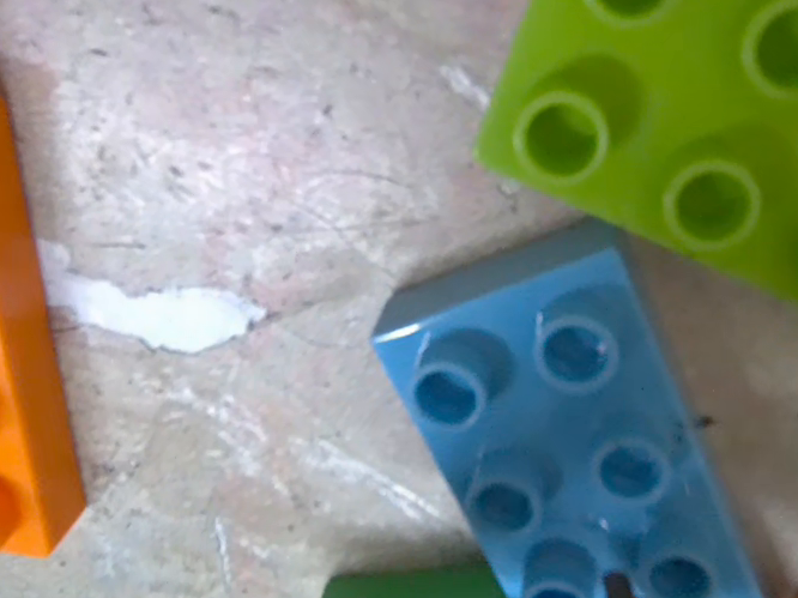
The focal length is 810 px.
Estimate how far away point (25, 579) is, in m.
0.14
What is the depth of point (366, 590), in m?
0.12
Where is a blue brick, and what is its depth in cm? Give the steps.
Location: (519, 346)
Endpoints: (475, 534), (700, 445)
Apparent size = sqrt((700 - 475)^2 + (534 - 445)^2) = 242 px
Physical size: about 2.9 cm
Distance = focal length * physical size / apparent size = 810 * 2.9 / 242 = 9.7 cm
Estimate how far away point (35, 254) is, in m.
0.11
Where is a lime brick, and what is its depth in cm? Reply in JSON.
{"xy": [743, 96], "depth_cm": 8.0}
